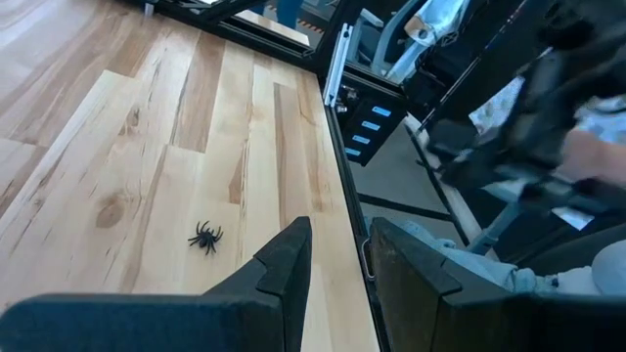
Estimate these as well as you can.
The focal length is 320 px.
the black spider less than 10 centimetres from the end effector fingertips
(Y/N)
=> N
